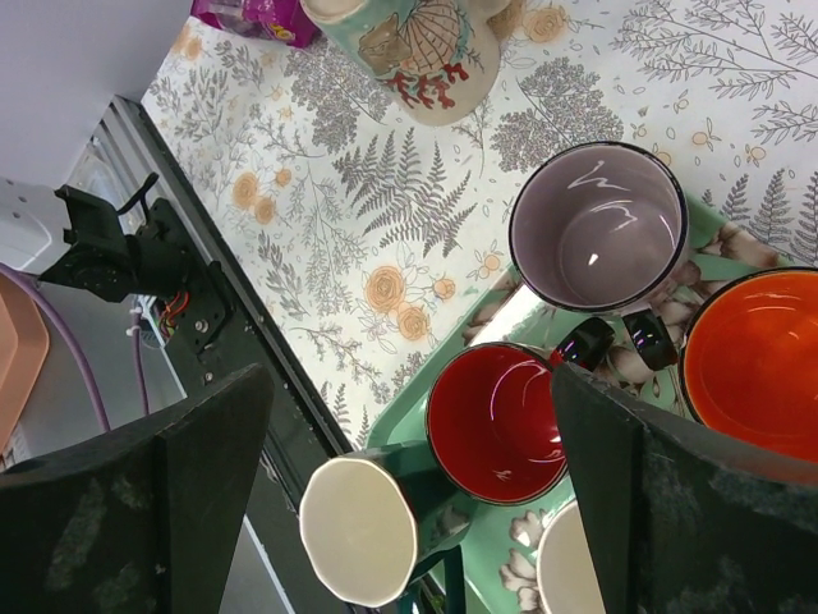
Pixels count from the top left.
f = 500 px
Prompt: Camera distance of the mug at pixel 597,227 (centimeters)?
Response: In this image, the depth of the mug at pixel 597,227 is roughly 33.1 centimeters.

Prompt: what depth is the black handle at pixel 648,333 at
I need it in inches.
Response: The distance from the camera to the black handle at pixel 648,333 is 9.8 inches.

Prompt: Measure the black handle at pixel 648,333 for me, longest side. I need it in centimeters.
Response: Based on the photo, the length of the black handle at pixel 648,333 is estimated at 3.0 centimeters.

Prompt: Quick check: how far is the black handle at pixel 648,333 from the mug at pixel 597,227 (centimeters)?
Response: Straight-line distance, the black handle at pixel 648,333 to the mug at pixel 597,227: 10.7 centimeters.

